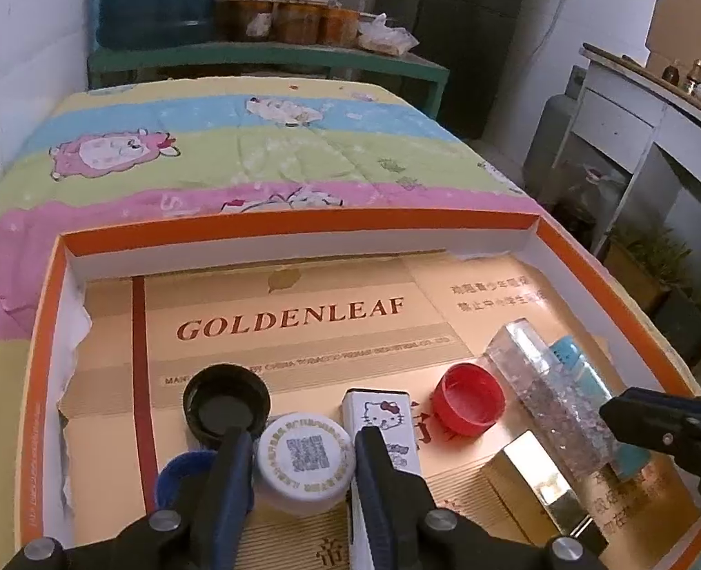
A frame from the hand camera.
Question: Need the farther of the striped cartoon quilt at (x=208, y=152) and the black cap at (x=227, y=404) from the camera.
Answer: The striped cartoon quilt.

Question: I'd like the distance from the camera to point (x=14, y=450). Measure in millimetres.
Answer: 114 mm.

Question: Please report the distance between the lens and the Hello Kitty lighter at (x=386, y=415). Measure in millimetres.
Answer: 148 mm.

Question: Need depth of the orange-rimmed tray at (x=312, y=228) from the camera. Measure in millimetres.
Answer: 222 mm.

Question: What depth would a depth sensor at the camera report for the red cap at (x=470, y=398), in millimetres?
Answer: 168 mm.

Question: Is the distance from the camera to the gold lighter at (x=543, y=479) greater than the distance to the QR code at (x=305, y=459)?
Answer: Yep.

